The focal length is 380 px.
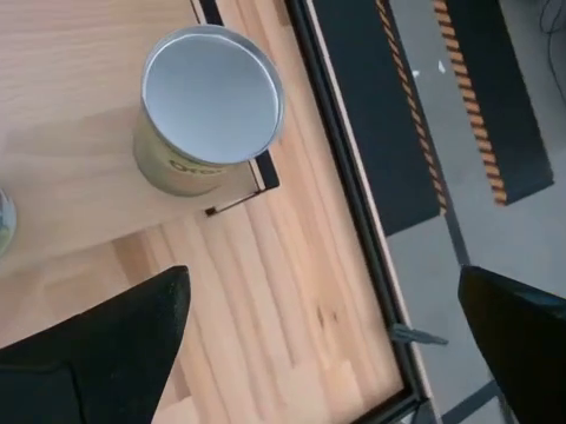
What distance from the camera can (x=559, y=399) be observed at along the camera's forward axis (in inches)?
2.80

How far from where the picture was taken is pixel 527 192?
1976 mm

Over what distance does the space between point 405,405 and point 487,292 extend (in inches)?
17.97

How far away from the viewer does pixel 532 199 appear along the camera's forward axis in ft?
6.542

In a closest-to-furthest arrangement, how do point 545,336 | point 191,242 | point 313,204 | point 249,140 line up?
point 545,336, point 249,140, point 191,242, point 313,204

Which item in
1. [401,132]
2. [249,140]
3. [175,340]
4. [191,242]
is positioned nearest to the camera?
[175,340]

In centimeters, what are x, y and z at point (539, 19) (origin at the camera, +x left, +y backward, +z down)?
(-151.3, -219.1, -113.7)

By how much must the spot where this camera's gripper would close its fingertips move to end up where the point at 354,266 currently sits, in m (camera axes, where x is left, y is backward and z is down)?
(-0.077, -0.373, 0.050)

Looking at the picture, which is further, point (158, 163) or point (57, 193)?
point (57, 193)

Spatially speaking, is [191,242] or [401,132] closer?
[191,242]

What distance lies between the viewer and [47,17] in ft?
0.816

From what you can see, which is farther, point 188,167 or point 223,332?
point 223,332

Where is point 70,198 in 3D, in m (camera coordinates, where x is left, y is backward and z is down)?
(0.132, -0.240, -0.008)

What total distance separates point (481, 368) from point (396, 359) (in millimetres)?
1511

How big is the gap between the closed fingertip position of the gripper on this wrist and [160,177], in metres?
0.156

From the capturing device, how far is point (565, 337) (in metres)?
0.069

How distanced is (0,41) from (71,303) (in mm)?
226

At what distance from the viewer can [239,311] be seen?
41.9cm

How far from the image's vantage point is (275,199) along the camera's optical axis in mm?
451

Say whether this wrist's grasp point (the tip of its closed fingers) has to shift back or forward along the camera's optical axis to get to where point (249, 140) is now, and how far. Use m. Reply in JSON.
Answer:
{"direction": "forward", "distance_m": 0.081}

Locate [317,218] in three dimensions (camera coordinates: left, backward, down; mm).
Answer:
(-43, -469, 8)

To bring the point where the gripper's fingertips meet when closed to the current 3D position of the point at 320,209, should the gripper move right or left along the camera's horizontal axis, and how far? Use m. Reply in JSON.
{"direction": "right", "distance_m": 0.033}

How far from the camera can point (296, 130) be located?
473 millimetres

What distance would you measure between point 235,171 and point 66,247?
0.396 feet

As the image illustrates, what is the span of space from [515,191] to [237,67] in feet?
7.016

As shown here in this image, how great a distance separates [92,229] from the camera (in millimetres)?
243

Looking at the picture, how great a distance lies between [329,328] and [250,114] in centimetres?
33.5
